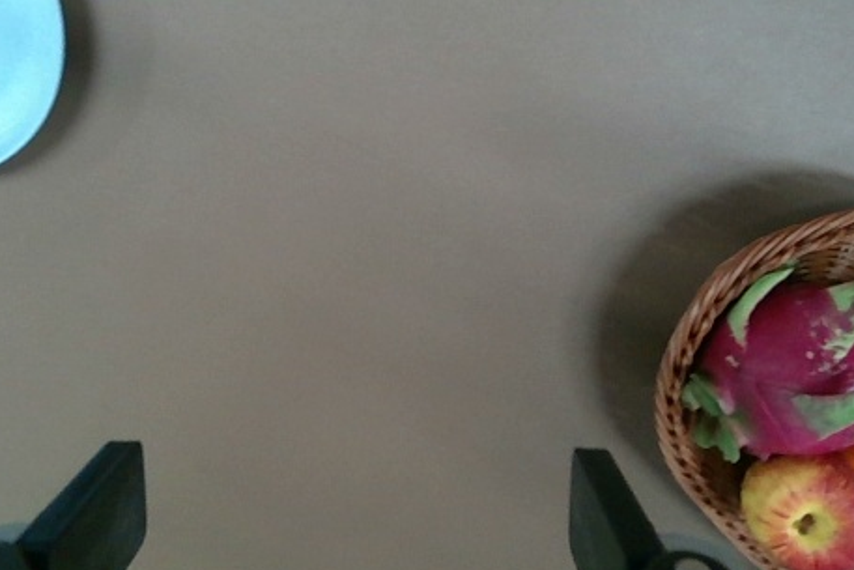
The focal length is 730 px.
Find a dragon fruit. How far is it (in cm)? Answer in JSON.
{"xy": [806, 370], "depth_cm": 39.1}
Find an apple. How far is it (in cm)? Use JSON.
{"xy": [811, 507], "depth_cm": 41.4}
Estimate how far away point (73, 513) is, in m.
0.12
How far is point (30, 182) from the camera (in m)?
0.48
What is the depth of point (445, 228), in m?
0.48
